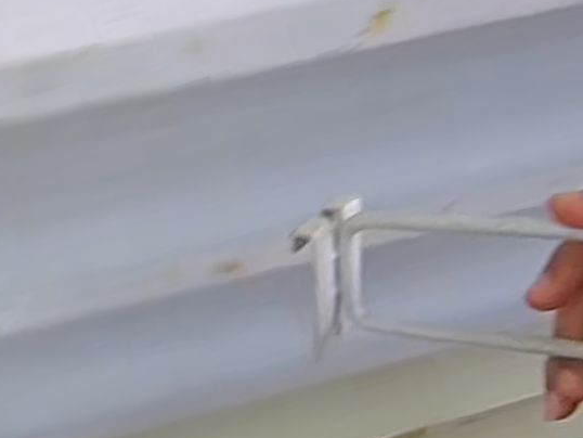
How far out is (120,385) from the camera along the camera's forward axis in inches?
25.71

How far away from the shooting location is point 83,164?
64.8cm

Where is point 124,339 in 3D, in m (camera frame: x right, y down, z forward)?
(-0.141, 0.101, 0.658)

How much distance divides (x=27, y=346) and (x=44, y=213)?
109mm

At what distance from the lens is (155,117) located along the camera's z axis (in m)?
0.661

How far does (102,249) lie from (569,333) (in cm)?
44.5

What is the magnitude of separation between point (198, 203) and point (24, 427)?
0.237 metres

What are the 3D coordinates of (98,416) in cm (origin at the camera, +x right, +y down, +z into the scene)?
(-16.1, 16.4, 64.4)

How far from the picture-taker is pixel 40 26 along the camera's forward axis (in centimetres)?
62.6

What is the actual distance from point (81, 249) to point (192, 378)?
0.471 feet

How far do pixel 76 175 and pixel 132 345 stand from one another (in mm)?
149

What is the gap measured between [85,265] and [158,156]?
0.108 m

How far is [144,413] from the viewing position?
2.157 ft

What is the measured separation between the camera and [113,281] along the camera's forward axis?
0.658 metres

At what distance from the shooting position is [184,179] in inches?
26.45

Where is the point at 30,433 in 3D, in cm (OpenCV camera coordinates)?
(-21.6, 17.7, 63.3)

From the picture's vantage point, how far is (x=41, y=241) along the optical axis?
635 millimetres

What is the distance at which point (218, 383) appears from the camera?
67.5 centimetres
